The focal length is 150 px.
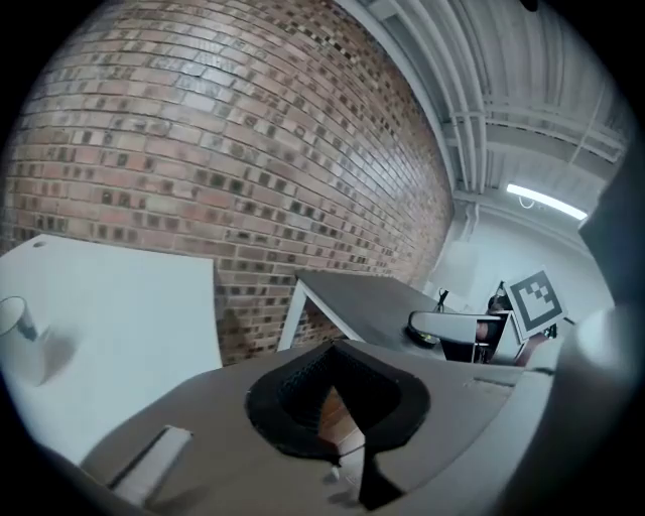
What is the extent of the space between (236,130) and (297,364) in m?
0.661

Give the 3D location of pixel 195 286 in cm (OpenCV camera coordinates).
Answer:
(-34.9, 7.4, 33.0)

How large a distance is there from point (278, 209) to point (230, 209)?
7.54 inches

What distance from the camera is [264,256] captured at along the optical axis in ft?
2.104

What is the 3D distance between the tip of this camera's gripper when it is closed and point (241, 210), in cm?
57.0

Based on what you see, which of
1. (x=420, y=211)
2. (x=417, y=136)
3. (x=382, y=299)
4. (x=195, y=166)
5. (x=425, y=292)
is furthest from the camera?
(x=425, y=292)

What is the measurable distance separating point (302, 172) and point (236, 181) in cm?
27.4

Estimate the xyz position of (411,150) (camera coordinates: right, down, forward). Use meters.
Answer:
(0.695, -0.881, 0.979)

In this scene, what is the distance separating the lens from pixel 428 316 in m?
0.150

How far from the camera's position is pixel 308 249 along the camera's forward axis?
0.771 meters

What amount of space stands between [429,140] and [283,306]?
195.2cm

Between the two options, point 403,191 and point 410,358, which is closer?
point 410,358

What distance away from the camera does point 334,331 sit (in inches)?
47.86

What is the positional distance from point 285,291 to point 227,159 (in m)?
0.646

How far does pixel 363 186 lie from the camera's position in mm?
829

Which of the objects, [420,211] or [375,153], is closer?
[375,153]

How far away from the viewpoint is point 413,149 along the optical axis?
3.257 feet

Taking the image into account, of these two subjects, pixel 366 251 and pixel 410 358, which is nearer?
pixel 410 358

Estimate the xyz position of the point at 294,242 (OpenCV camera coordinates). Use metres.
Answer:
(-0.146, -0.080, 0.708)

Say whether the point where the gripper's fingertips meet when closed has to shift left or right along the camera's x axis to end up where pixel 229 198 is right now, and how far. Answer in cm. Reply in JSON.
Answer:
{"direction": "left", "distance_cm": 35.4}

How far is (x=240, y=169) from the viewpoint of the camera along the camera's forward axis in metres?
0.454

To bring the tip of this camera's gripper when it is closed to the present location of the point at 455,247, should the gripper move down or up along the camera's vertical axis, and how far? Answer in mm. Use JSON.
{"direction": "up", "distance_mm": 93}

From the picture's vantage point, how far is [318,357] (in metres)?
0.085

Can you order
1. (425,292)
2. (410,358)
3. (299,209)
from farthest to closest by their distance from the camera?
(425,292), (299,209), (410,358)

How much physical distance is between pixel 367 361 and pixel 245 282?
67.4 cm

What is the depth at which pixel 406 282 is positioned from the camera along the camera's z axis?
6.356 ft

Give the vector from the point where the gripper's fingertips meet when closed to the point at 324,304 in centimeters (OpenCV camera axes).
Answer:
(-1.5, 12.6, 47.2)
